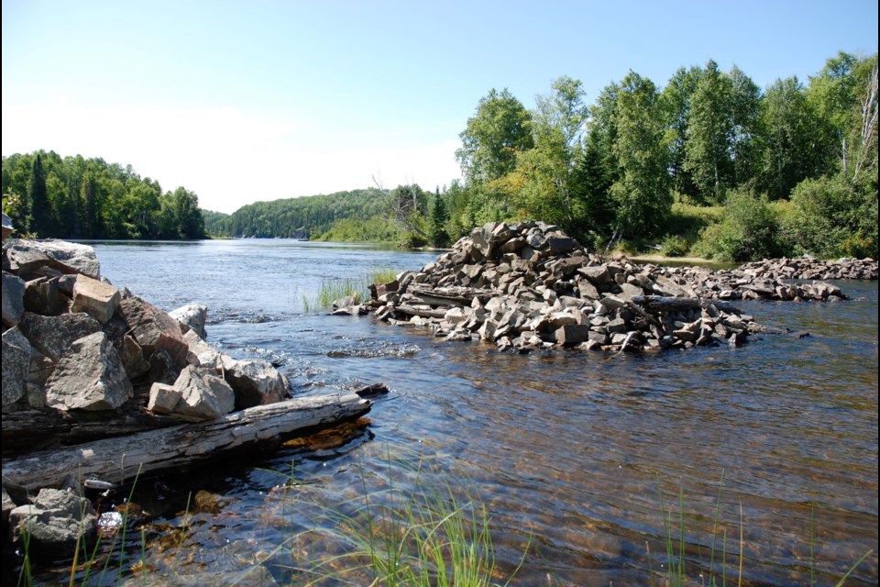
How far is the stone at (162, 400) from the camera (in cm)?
511.7
